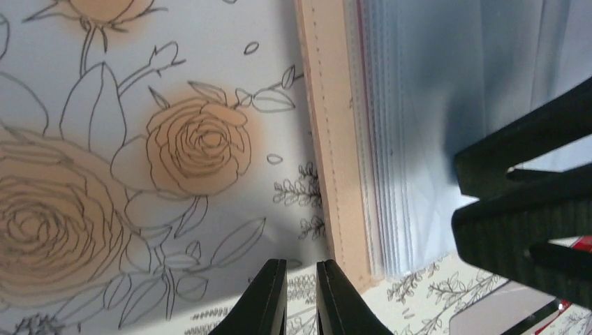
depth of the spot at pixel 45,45 2.4 in
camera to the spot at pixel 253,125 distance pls 3.2 in
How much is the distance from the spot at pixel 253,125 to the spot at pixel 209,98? 0.5 in
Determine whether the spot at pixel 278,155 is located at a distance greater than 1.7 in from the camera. yes
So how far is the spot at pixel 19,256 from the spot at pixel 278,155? 2.6 in
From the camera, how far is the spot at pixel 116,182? 2.9 in
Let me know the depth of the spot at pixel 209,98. 3.0 in
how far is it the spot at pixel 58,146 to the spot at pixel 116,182 0.5 in
